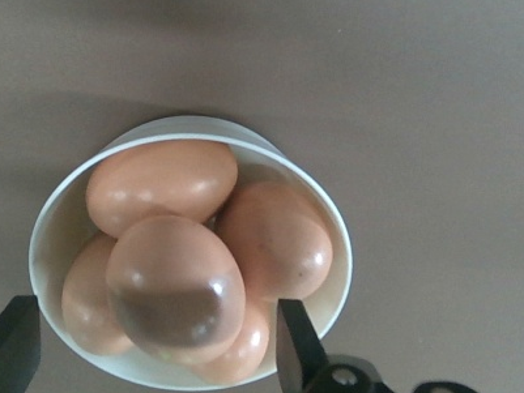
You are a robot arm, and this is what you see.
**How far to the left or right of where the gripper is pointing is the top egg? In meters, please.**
right: 0.004 m

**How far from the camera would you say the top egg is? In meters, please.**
0.151 m

